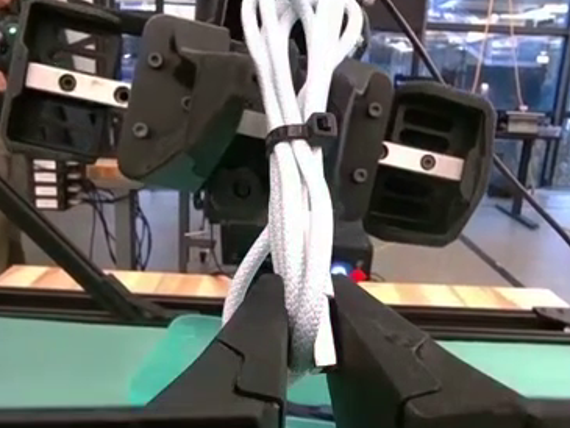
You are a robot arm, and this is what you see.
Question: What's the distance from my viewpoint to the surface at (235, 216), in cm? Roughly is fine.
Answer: 20cm

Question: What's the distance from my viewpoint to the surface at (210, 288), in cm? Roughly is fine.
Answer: 63cm

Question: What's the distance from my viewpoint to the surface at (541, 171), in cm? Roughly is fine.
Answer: 427cm

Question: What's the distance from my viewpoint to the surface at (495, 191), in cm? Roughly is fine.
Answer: 413cm

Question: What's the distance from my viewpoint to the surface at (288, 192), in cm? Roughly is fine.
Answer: 11cm

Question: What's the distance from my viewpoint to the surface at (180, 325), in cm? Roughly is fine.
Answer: 41cm

